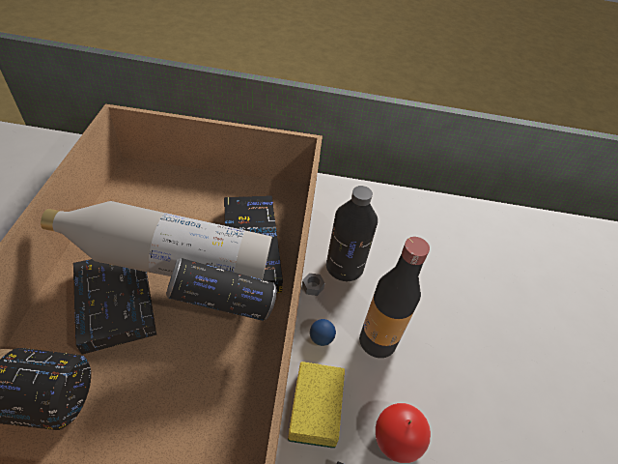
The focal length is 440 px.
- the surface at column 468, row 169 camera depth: 0.99 metres
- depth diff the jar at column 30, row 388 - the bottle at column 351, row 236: -0.15 metres
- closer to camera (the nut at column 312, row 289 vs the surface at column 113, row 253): the surface at column 113, row 253
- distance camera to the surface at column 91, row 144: 0.79 metres
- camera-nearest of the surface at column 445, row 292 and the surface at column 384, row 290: the surface at column 384, row 290
